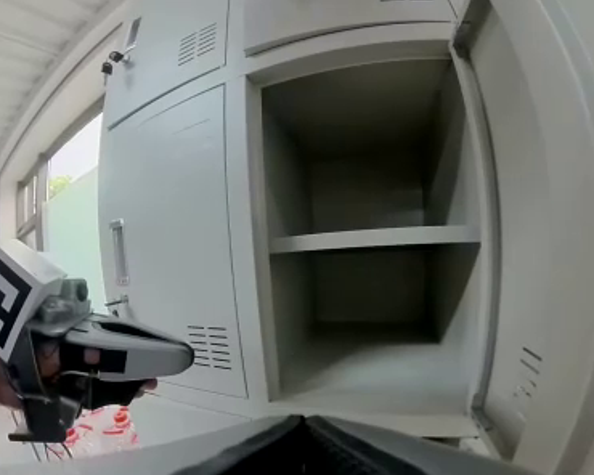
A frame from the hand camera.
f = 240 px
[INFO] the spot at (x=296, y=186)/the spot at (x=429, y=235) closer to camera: spot at (x=429, y=235)
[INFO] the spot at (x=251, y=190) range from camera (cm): 29
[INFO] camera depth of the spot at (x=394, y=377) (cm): 31
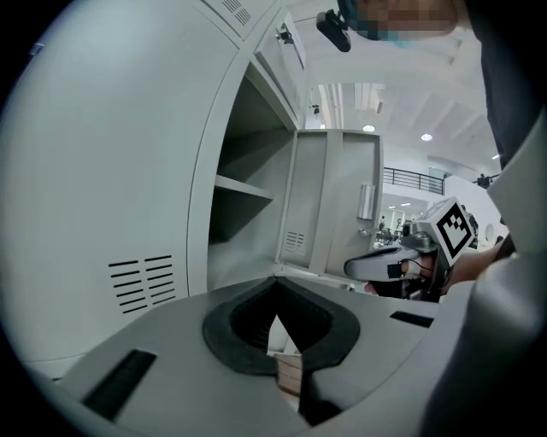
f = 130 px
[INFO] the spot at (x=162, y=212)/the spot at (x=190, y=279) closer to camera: spot at (x=162, y=212)
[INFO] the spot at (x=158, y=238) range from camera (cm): 11
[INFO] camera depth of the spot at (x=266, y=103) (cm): 25
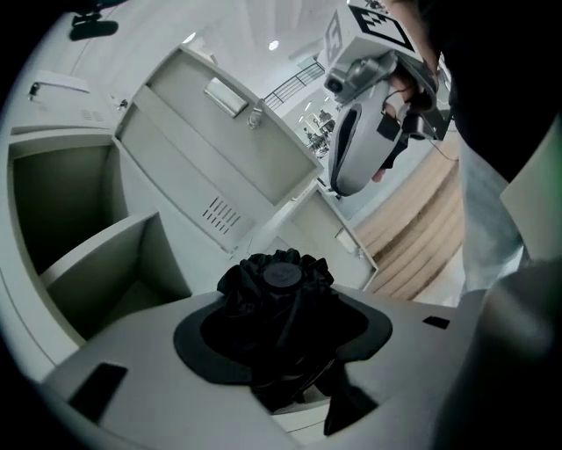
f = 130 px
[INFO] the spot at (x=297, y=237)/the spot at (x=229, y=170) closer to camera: spot at (x=229, y=170)
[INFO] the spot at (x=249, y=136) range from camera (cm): 20
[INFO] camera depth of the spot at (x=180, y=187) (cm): 22
